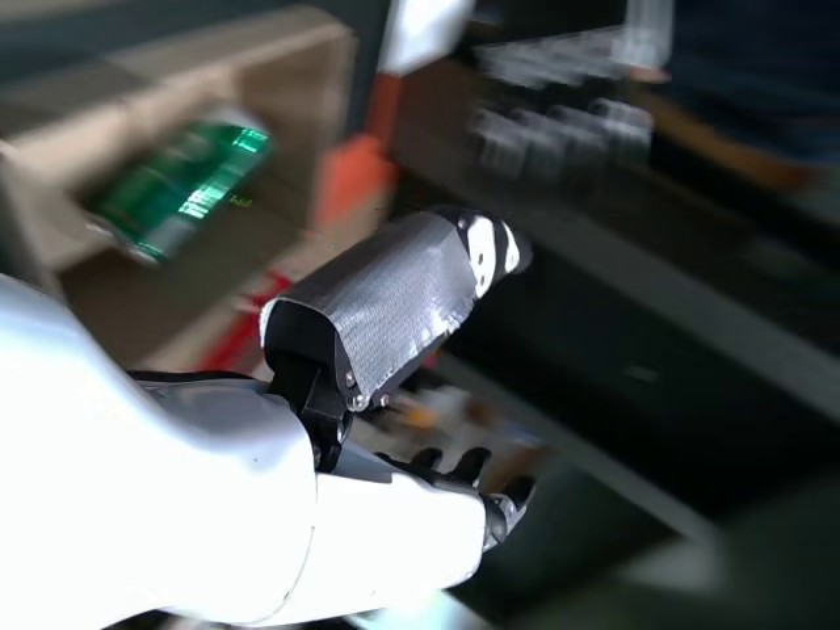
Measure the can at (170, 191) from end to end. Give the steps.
Physical span ≈ 12.5 cm
Endpoints: (119, 244), (246, 115)
Span in pixels = √((246 − 119)² + (244 − 115)²) = 181 px
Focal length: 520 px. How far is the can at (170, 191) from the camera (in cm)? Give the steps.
Distance from the camera = focal length × physical span ÷ span in pixels = 520 × 12.5 ÷ 181 = 35.9 cm
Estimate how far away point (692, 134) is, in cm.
208.1
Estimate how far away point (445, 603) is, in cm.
448.3
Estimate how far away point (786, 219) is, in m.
0.637
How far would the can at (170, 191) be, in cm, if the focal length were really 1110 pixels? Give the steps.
Distance from the camera = focal length × physical span ÷ span in pixels = 1110 × 12.5 ÷ 181 = 76.7 cm
